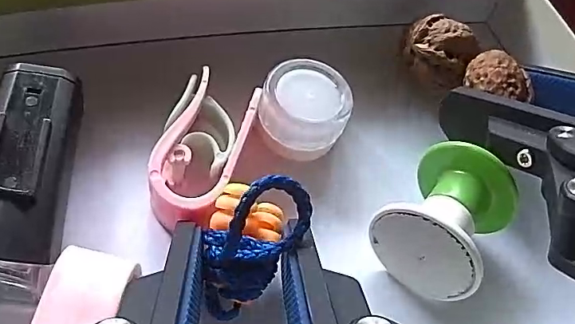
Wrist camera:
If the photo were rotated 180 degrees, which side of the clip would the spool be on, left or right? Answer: left
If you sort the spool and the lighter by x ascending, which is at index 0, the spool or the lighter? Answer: the lighter
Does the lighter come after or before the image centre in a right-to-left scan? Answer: after
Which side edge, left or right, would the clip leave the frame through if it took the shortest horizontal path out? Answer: left
